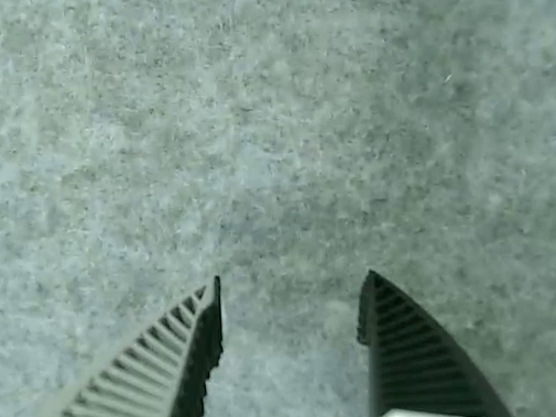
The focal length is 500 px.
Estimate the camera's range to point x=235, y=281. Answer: ~153 mm
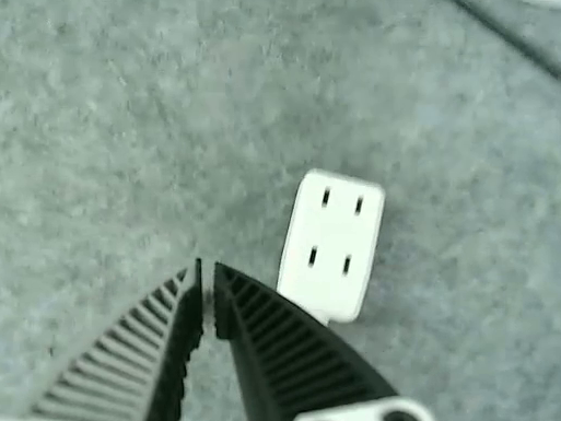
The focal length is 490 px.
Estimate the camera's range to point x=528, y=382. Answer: ~194 mm
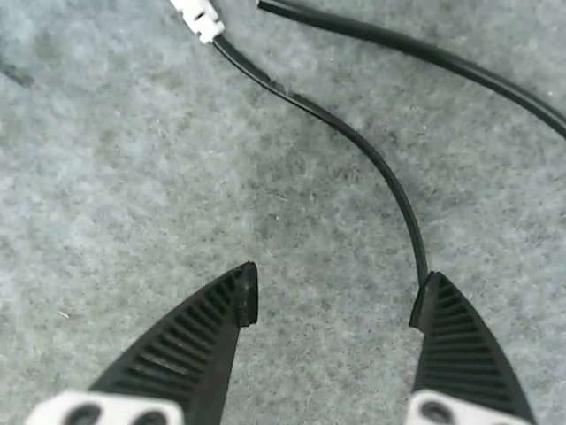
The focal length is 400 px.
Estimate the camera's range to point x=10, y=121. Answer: ~129 mm
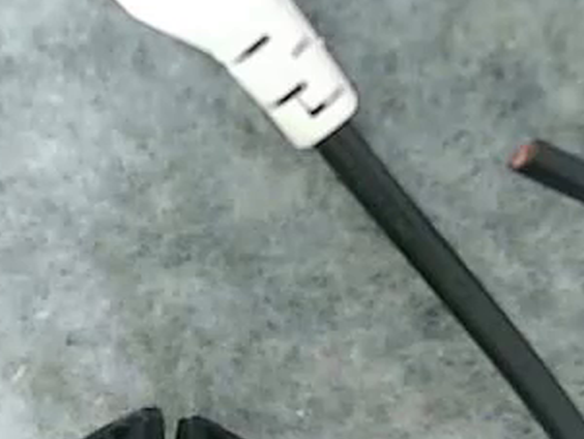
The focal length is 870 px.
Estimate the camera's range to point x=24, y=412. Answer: ~120 mm
